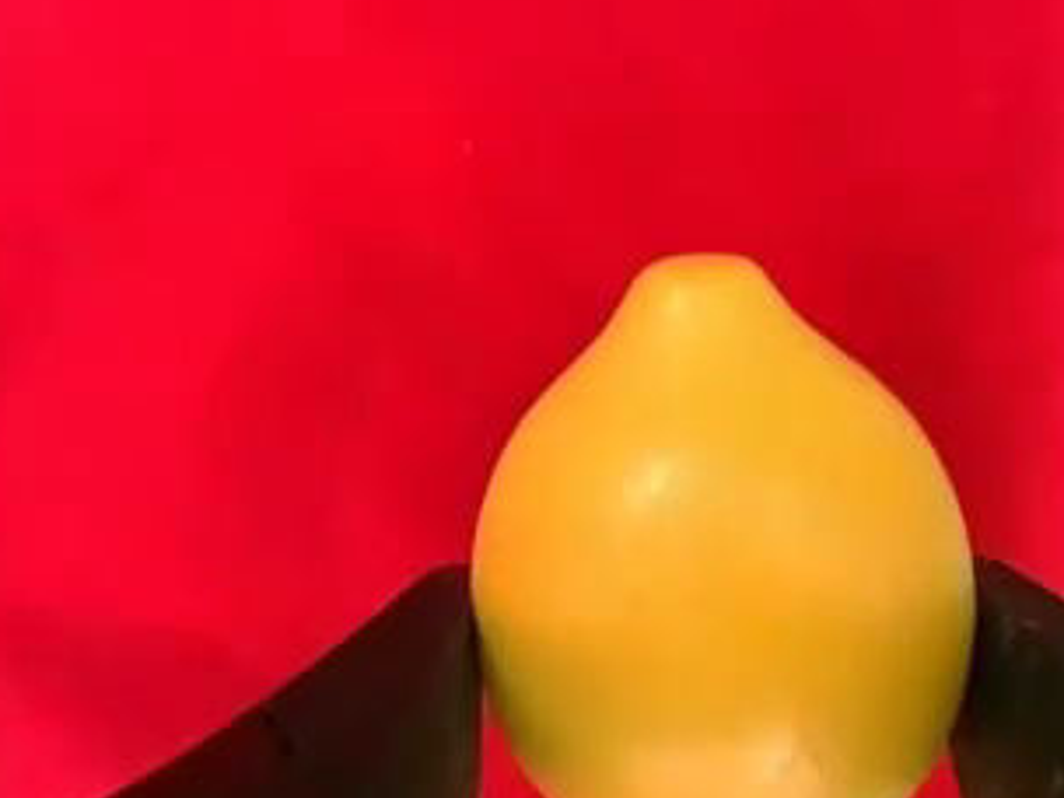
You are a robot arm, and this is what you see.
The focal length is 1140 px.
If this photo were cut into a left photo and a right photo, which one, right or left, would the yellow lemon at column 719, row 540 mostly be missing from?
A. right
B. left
B.
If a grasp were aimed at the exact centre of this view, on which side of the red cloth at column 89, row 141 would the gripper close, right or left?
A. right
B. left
A.
